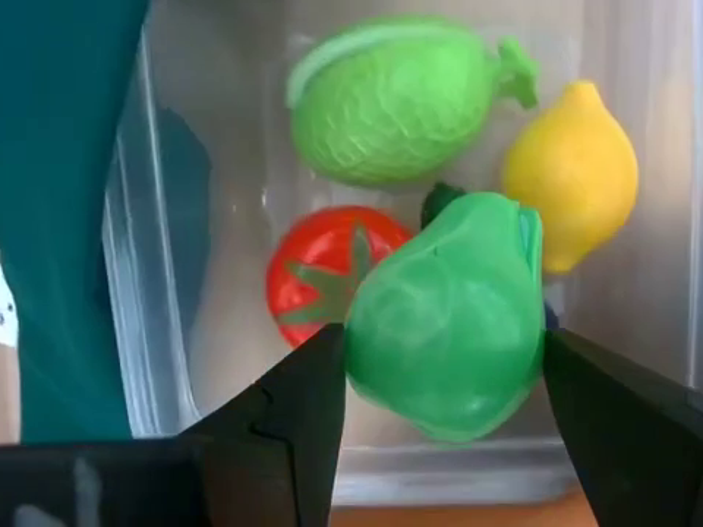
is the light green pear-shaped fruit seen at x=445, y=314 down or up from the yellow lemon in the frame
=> Down.
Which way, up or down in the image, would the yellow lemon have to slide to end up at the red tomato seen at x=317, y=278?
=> Down.
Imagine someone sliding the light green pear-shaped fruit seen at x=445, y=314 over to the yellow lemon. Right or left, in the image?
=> Right.
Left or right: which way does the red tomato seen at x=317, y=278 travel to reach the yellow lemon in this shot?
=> Right.
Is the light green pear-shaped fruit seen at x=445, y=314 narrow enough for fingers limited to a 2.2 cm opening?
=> No.
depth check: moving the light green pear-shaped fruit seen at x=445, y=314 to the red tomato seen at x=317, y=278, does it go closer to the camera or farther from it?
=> Farther.
